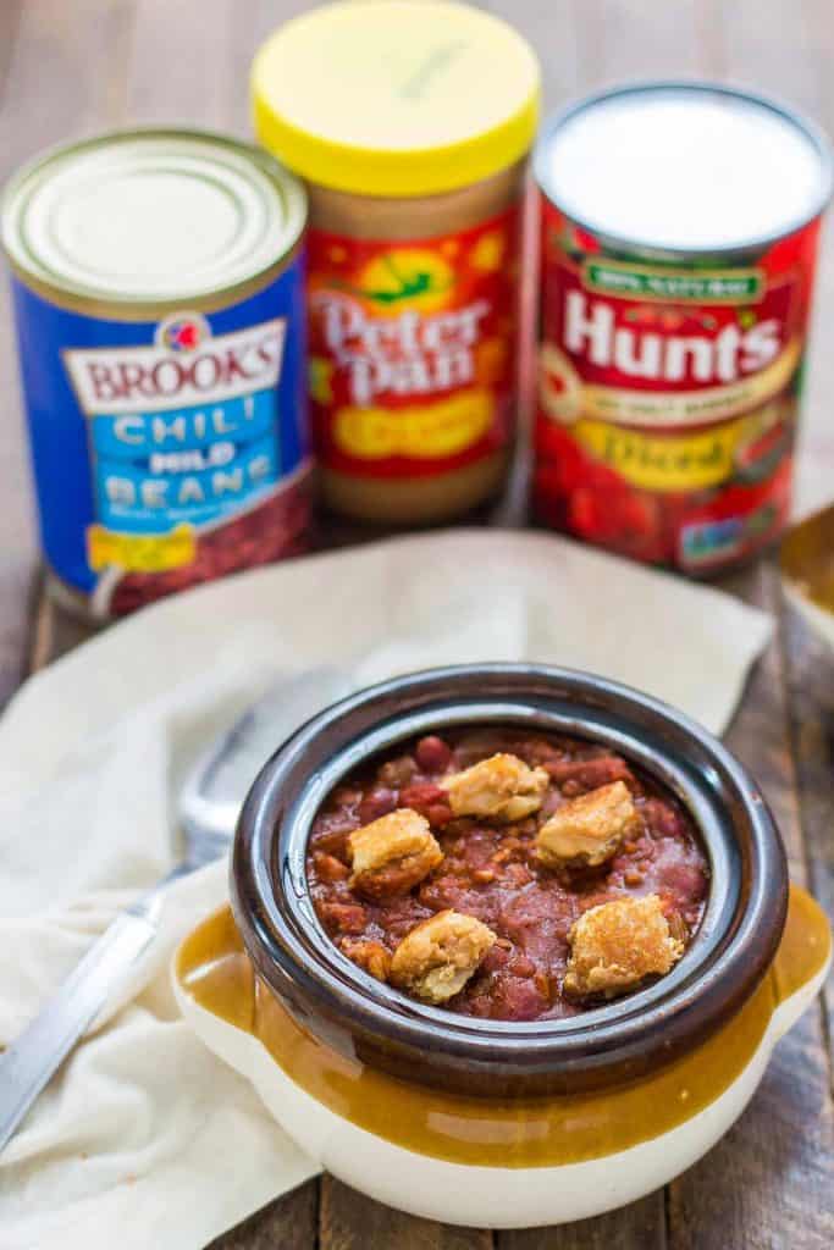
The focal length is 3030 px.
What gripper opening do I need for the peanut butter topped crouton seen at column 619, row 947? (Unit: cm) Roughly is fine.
2 centimetres
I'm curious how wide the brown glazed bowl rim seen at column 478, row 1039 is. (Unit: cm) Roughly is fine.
13 centimetres
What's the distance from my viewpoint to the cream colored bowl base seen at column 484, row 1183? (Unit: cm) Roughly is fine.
68 centimetres
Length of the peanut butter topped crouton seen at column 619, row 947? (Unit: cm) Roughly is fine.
3 centimetres
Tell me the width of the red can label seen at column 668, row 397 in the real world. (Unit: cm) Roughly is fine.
7 centimetres
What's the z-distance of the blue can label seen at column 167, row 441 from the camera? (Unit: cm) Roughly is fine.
85 centimetres
